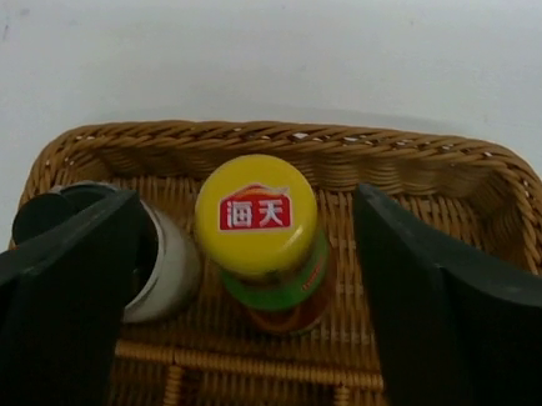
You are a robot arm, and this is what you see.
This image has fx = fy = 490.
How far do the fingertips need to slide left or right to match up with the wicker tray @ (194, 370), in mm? Left: 29 millimeters
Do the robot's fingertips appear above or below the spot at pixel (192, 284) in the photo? Above
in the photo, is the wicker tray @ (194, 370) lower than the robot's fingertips Yes
